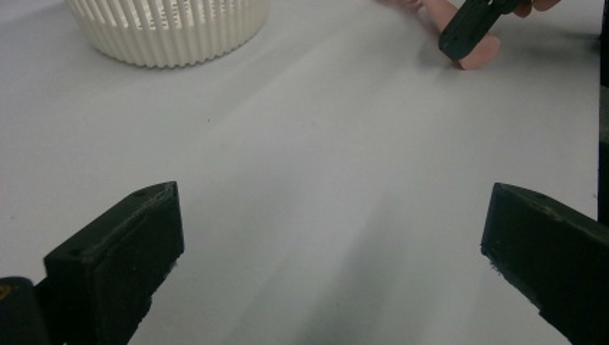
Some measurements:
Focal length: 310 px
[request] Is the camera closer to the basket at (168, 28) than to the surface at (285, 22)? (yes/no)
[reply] yes
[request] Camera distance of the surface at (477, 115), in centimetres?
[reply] 22.7
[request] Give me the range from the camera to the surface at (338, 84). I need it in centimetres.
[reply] 23.4
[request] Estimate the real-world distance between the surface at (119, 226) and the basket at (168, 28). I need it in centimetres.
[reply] 17.3
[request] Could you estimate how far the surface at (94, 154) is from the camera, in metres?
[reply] 0.174
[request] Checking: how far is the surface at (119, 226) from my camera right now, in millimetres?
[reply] 63
